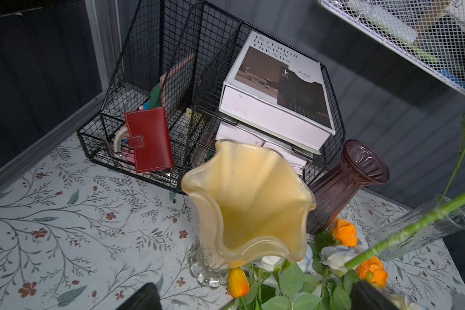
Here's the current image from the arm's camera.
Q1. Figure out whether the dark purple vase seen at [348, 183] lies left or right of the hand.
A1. Right

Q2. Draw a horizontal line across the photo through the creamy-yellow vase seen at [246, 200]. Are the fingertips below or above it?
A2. Below

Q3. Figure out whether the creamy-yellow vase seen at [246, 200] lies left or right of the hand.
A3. Left

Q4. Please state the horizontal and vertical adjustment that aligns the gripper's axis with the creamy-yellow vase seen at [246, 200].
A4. Left: 0.010 metres, down: 0.073 metres

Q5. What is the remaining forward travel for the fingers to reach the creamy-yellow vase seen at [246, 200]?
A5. 0.188 metres

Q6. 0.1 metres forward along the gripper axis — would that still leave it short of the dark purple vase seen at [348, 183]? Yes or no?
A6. Yes

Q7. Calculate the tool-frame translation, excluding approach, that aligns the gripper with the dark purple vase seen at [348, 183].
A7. Right: 0.181 metres, down: 0.092 metres

